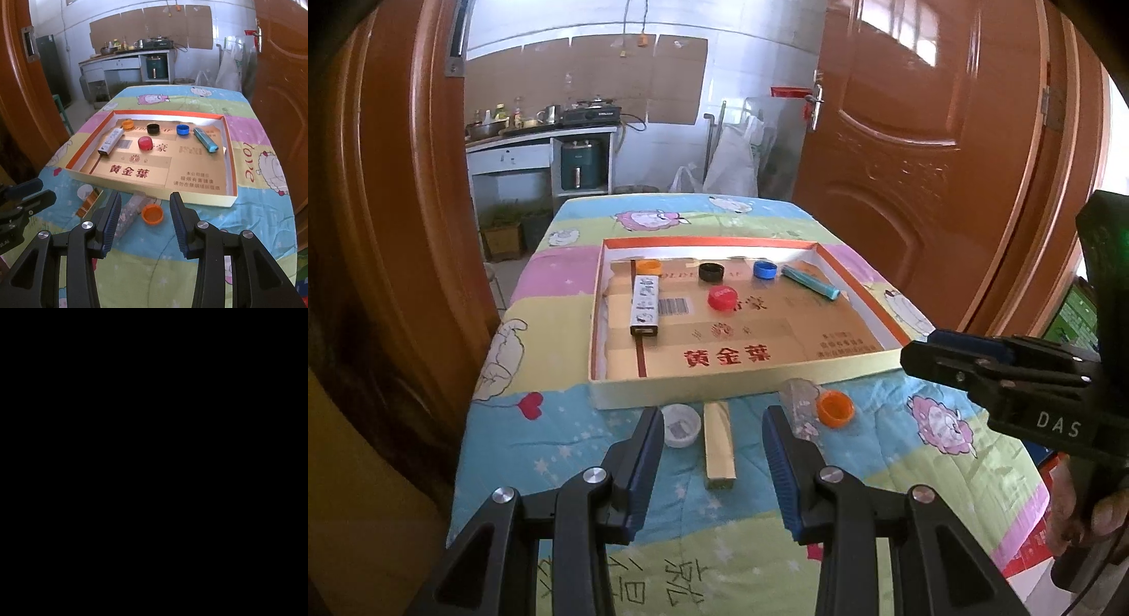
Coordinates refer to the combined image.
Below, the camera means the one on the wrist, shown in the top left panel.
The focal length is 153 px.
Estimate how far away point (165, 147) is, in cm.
30.7
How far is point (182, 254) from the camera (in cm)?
16.2
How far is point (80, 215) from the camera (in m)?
0.207
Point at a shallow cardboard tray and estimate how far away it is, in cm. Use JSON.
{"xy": [230, 160], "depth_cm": 23.8}
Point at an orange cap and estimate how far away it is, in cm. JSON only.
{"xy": [152, 214], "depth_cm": 20.5}
